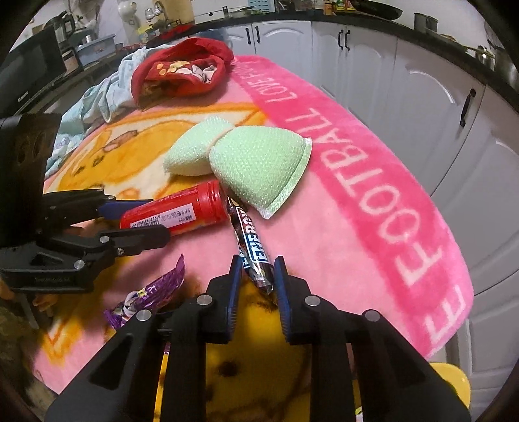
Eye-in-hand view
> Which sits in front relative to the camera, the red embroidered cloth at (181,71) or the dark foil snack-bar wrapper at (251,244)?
The dark foil snack-bar wrapper is closer.
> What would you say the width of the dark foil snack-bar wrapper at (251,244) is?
Maybe 1.4 centimeters.
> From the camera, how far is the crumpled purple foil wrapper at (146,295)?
Estimated at 9.7 centimeters.
